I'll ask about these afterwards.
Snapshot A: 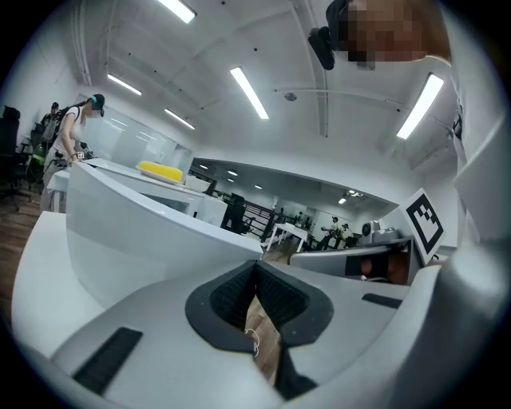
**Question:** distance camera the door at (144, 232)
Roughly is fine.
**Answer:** 0.1 metres

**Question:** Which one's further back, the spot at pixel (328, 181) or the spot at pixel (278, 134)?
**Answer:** the spot at pixel (278, 134)

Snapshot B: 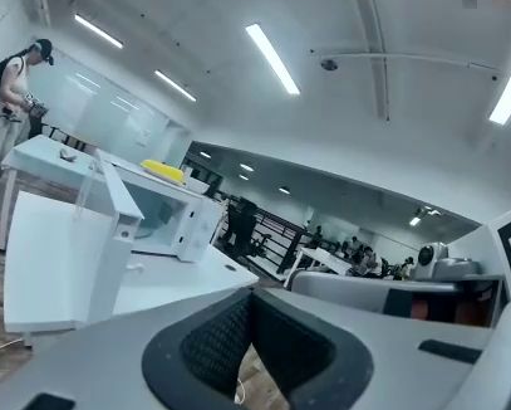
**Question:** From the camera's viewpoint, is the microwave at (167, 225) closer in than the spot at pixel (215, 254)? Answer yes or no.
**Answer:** yes

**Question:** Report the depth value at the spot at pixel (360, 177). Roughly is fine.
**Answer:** 2.9 metres

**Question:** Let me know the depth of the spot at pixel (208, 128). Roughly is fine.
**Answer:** 5.3 metres

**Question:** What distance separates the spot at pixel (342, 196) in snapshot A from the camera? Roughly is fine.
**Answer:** 4.6 metres

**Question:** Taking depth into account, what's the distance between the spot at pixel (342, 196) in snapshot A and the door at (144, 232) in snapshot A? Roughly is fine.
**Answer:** 5.9 metres

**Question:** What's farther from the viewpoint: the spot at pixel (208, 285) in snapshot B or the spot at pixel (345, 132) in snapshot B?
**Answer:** the spot at pixel (345, 132) in snapshot B

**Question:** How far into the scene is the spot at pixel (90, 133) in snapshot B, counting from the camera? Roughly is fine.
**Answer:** 3.6 metres

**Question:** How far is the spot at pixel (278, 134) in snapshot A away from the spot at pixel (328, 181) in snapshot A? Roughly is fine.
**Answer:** 2.0 metres

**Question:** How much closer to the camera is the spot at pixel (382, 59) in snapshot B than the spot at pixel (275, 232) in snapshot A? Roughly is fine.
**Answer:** 1.1 metres

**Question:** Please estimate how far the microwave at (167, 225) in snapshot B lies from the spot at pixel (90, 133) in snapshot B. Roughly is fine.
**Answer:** 5.1 metres

